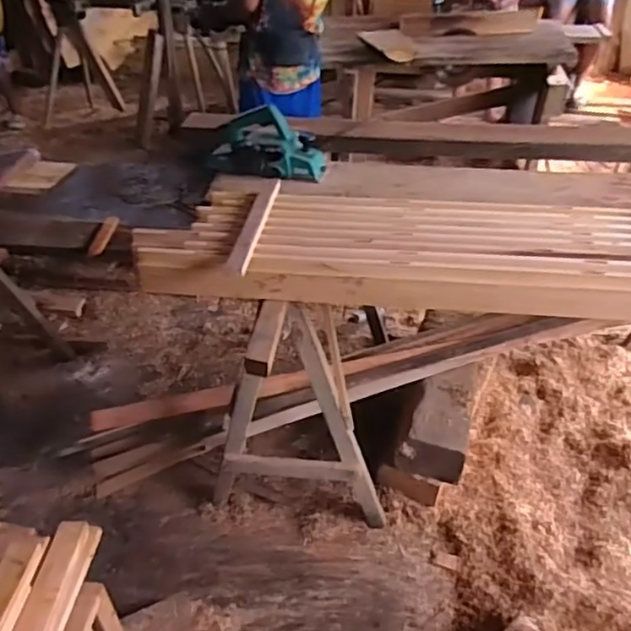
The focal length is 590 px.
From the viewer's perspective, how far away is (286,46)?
2.63 meters

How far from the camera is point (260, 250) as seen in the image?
1.28 m

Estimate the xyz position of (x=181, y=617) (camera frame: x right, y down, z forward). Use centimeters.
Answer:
(-34.8, 78.1, 145.9)

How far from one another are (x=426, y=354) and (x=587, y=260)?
694 millimetres

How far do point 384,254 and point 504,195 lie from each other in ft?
1.98

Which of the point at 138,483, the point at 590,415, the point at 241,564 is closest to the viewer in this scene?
the point at 241,564

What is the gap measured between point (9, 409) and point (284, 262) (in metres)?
1.41

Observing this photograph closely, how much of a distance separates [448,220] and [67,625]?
1.14 metres

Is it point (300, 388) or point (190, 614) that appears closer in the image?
point (190, 614)

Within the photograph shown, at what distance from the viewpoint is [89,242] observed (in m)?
2.78

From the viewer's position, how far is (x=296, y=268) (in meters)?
1.25

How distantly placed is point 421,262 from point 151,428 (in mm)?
1069

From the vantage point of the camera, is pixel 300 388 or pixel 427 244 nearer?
pixel 427 244

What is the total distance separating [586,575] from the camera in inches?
60.12

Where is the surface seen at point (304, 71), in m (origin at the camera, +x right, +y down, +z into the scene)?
(-0.049, -1.075, 2.744)

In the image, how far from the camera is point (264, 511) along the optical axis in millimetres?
1776

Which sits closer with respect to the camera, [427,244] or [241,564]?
[427,244]

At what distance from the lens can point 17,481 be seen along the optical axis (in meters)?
1.82

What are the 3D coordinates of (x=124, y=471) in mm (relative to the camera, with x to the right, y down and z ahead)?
(-605, 496, 1830)

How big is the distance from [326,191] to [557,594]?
1.22m

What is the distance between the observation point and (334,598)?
1.55 meters

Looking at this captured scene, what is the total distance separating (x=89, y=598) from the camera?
1.09 m

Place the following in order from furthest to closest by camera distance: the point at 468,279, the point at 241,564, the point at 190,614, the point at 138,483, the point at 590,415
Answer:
the point at 590,415, the point at 138,483, the point at 241,564, the point at 190,614, the point at 468,279
